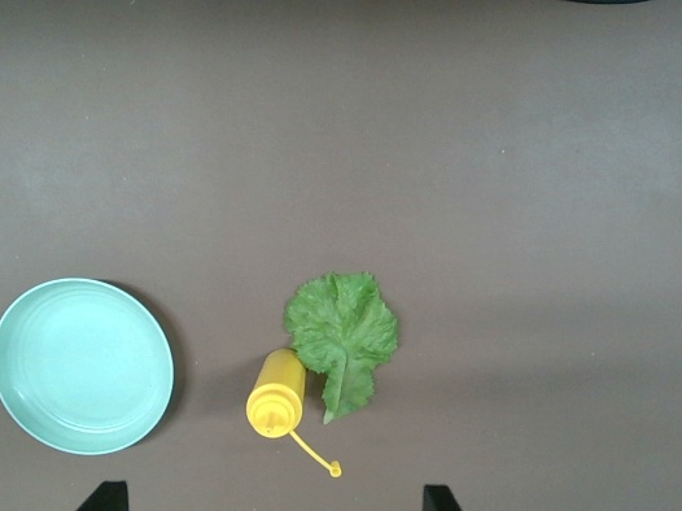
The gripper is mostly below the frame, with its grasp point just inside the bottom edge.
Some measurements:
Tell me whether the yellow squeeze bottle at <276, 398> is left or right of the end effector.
Left, that's it.

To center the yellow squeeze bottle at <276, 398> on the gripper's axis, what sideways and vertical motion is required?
It's 1.7 centimetres left and 4.0 centimetres down.

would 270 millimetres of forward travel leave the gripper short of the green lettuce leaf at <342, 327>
yes

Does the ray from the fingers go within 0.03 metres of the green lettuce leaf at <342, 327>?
no

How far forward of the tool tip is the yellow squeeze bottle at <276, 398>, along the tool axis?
Estimated 24.8 centimetres.

